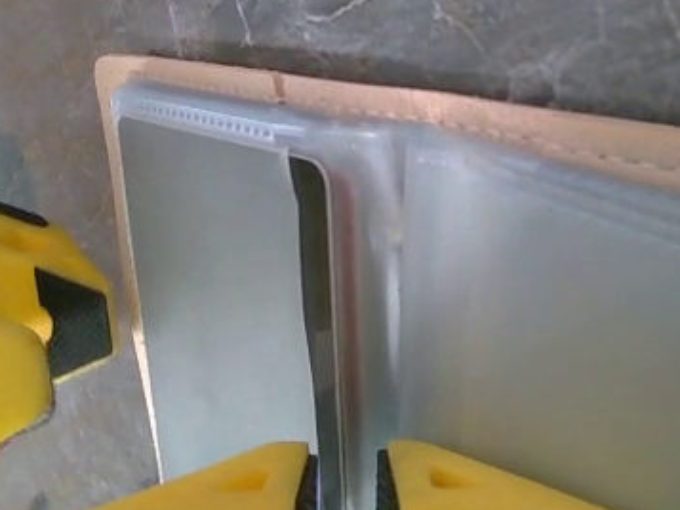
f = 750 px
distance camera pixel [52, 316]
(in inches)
5.9 inches
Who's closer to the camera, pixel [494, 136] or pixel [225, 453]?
pixel [494, 136]
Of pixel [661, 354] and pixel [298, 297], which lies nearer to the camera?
pixel [661, 354]
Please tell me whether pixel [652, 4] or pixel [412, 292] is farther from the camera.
pixel [412, 292]
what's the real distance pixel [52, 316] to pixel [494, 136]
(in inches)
4.3 inches
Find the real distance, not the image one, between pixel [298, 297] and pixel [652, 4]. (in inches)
2.4 inches
